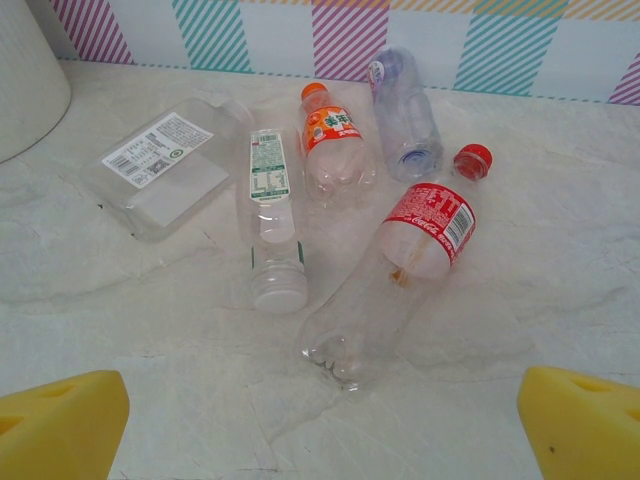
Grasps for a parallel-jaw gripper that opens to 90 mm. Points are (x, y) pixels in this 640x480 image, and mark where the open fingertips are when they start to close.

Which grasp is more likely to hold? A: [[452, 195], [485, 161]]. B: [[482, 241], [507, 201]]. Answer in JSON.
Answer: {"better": "A", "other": "misses"}

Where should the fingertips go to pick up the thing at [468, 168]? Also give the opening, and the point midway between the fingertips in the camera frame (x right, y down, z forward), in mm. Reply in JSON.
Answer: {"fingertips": [[467, 200], [494, 167]], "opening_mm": 52, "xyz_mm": [153, -53, 360]}

